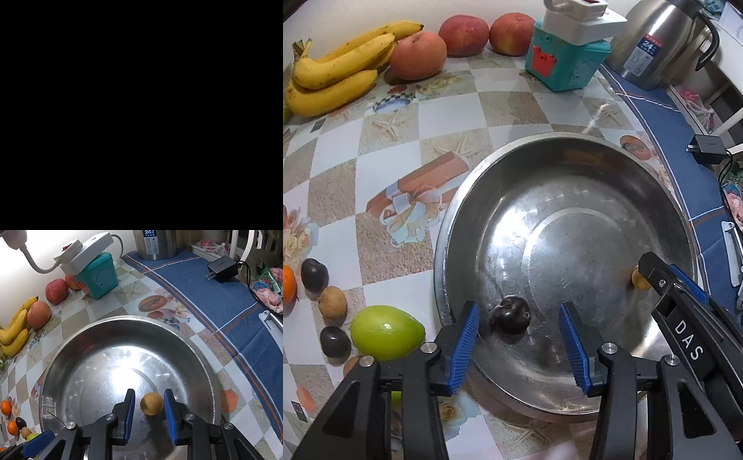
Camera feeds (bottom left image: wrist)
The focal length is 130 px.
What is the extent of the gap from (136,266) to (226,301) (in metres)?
0.249

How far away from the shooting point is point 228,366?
0.466 feet

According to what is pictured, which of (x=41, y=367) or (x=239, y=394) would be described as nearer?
(x=239, y=394)

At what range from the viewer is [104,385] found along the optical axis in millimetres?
165

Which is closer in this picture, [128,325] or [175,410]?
[175,410]

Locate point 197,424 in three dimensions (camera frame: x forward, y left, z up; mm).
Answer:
(62, -34, -47)

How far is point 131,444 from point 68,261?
11.25 inches

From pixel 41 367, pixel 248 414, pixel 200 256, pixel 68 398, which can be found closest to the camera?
pixel 248 414

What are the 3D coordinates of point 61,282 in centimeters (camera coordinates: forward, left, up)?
(28.1, 22.2, 17.9)

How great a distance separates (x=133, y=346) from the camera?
18.1 cm

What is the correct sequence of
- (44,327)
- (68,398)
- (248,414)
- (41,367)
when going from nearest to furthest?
(248,414) → (68,398) → (41,367) → (44,327)

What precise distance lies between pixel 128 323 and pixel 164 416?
0.413 ft

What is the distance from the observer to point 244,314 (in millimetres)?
179

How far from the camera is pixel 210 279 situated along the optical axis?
0.241 meters

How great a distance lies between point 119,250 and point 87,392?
0.443m

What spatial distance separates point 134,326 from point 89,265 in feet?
0.503

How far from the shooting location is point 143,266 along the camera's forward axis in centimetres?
30.7

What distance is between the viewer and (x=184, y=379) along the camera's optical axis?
143 millimetres

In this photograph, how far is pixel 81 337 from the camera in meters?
0.178

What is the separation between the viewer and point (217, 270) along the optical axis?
21.0 cm

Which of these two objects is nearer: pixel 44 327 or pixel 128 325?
pixel 128 325

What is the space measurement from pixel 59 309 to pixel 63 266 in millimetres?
149

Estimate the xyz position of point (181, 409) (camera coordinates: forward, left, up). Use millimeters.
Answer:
(83, -29, -46)
